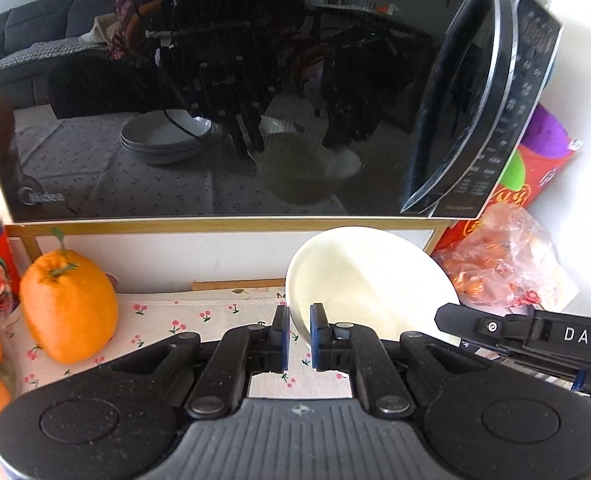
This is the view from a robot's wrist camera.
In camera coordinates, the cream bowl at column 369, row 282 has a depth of twenty-one centimetres.
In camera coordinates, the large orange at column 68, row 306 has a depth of nineteen centimetres.
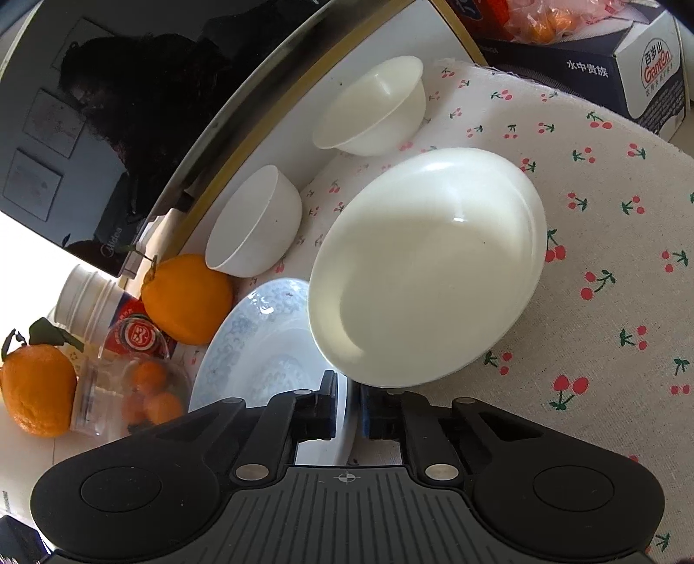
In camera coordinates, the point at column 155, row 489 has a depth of four centimetres.
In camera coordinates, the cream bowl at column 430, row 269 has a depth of seventeen centimetres.
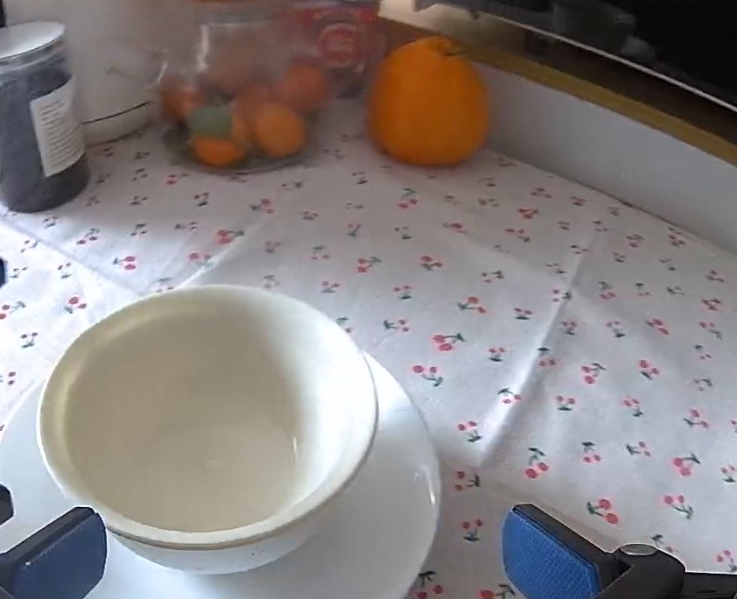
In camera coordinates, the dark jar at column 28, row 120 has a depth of thirty-seven centimetres.
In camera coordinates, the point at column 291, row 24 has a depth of forty-three centimetres.
